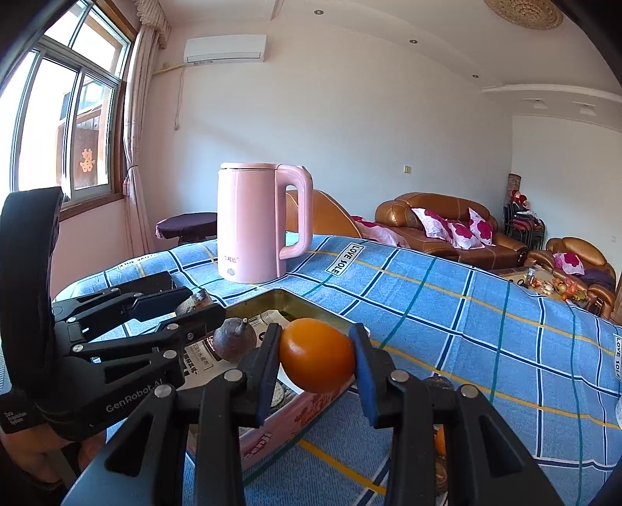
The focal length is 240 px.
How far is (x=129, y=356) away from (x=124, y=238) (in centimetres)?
215.3

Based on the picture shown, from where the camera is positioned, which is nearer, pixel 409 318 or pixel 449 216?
pixel 409 318

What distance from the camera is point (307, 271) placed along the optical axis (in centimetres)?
46.1

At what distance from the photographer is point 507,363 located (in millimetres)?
218

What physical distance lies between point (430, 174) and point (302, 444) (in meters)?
3.14

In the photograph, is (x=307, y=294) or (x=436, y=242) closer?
(x=307, y=294)

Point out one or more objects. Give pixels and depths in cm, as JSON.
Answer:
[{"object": "dark purple fruit", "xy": [233, 339], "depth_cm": 22.5}, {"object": "orange", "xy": [317, 355], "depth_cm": 9.8}]

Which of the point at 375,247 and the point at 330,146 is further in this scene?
the point at 330,146

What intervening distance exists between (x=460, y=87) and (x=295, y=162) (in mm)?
2783

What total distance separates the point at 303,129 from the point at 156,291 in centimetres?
221.9

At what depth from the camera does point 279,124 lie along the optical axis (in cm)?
198.8

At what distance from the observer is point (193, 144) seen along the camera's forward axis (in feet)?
6.00

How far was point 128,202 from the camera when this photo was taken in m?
1.51

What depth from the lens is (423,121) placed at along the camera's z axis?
2.31 metres

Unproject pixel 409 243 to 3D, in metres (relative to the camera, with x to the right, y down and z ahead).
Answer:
(0.812, -0.211, 1.913)

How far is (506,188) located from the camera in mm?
3032

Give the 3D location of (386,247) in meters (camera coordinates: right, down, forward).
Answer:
(0.147, -0.041, 0.466)

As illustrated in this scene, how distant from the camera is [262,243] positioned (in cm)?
41.2
